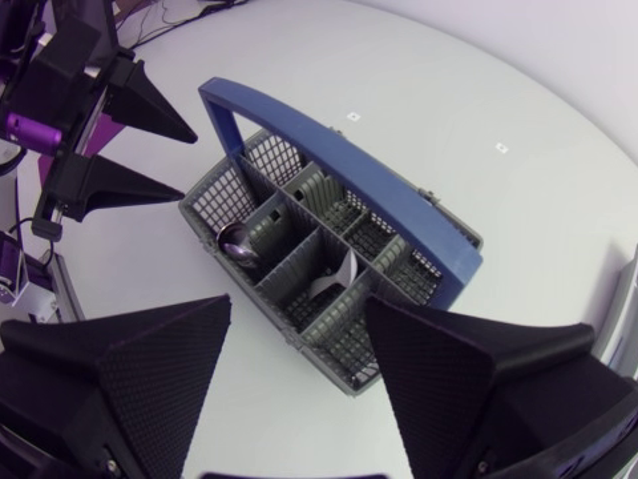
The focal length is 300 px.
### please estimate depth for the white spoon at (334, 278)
Maybe 0.246 m.

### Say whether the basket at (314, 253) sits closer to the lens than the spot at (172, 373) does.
No

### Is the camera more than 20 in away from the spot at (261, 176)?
No

